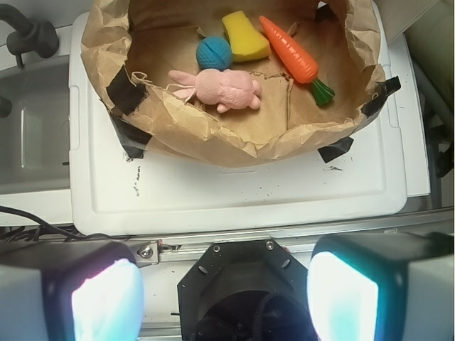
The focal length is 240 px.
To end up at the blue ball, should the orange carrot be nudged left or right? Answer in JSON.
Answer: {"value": "left"}
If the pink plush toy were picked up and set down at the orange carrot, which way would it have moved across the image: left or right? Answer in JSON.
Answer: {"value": "right"}
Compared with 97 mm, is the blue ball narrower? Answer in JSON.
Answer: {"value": true}
